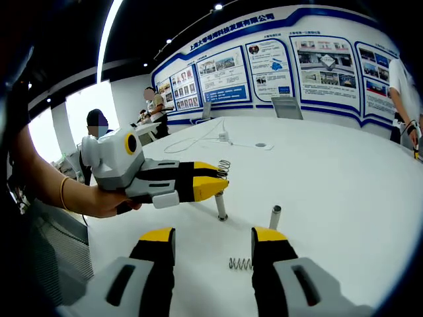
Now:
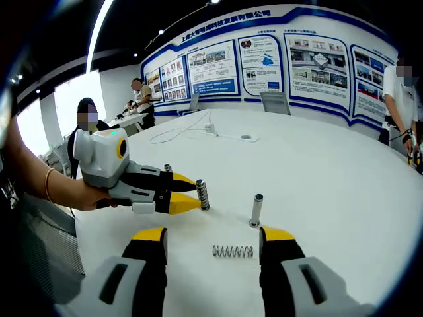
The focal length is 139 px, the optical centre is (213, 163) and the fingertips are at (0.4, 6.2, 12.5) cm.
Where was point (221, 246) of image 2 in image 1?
[238, 258]
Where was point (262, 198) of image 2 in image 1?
[280, 209]
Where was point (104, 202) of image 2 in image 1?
[124, 206]
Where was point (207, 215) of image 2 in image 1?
[224, 226]
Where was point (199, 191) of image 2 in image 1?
[216, 202]
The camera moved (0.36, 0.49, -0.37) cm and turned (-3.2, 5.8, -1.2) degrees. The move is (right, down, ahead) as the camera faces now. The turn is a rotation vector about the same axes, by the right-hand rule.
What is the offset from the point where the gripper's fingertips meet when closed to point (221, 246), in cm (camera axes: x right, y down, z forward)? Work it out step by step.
Same point in image 1: (238, 258)
Lens distortion: too large to triangulate
Depth by eye ≈ 16.5 cm
Right of the camera ≈ 1.1 cm
Down from the camera ≈ 11.2 cm
Offset = (right, down, depth) - fingertips = (1.1, 11.2, 16.5) - (0.4, 6.2, 12.5) = (0.7, 5.0, 4.0) cm
Is that point where the fingertips would close? no
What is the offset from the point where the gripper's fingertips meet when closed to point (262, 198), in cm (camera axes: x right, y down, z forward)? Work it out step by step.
Same point in image 1: (280, 209)
Lens distortion: too large to triangulate
Depth by eye ≈ 16.1 cm
Right of the camera ≈ 6.0 cm
Down from the camera ≈ 4.3 cm
Offset = (right, down, depth) - fingertips = (6.0, 4.3, 16.1) - (0.4, 6.2, 12.5) = (5.6, -1.9, 3.6) cm
Is that point where the fingertips would close? no
